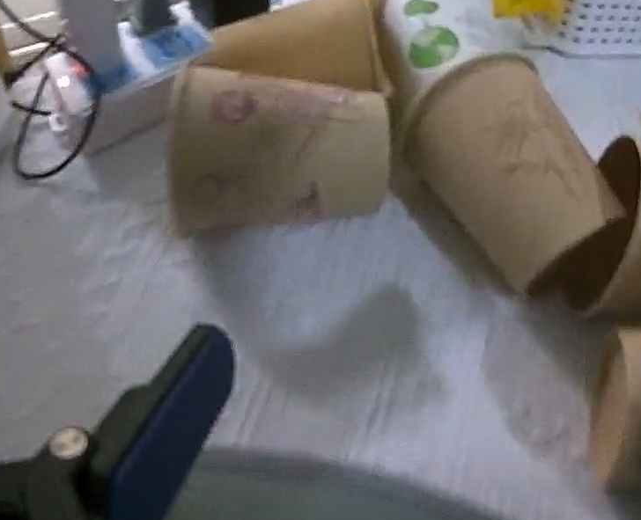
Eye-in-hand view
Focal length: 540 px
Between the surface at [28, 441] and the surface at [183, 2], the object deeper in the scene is the surface at [183, 2].
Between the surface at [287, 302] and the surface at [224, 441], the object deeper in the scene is the surface at [287, 302].
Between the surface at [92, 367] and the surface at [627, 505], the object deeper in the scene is the surface at [92, 367].
